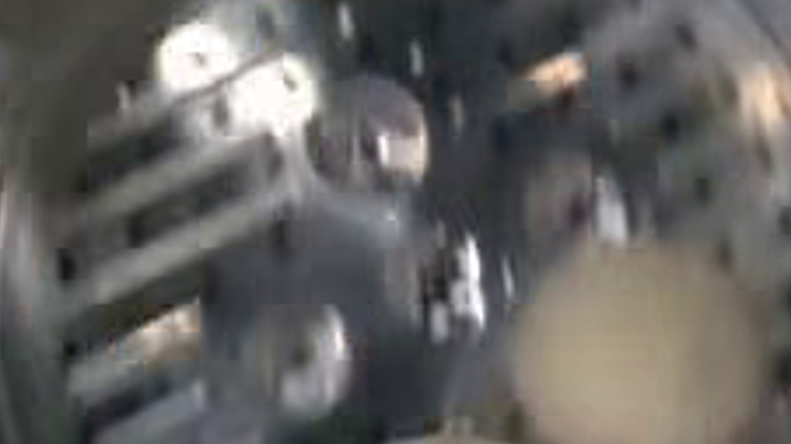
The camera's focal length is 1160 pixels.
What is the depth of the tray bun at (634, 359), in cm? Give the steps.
Actual size: about 7.4 cm
Opposite edges: (538, 295), (744, 433)
Size in the image = sqrt((744 - 538)^2 + (433 - 295)^2) = 248 px
Distance = focal length * actual size / size in the image = 1160 * 7.4 / 248 = 34.6 cm
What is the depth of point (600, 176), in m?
0.379
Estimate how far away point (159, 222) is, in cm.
36.7
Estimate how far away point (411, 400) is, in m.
0.367
